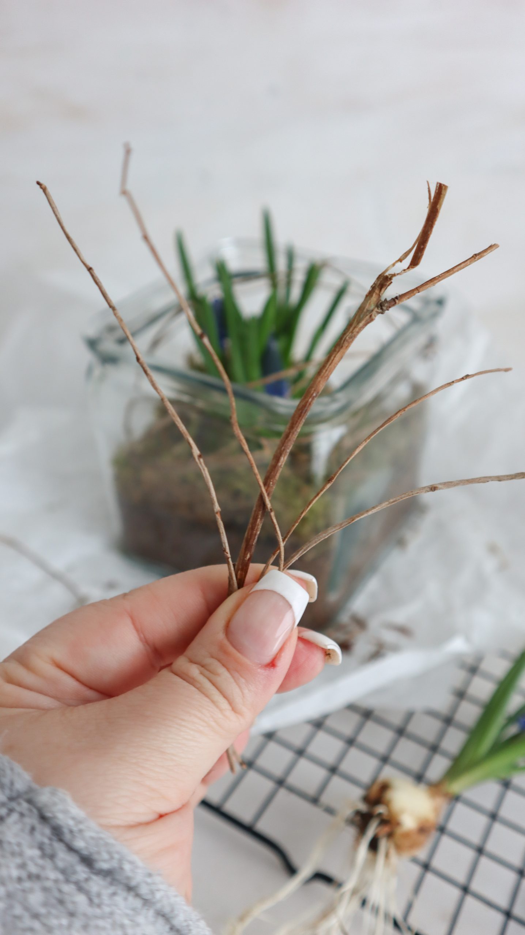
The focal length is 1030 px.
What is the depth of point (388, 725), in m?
0.54
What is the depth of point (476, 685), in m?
0.57
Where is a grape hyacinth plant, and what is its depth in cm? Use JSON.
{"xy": [264, 328], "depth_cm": 53.5}
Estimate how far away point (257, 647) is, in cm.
32.8
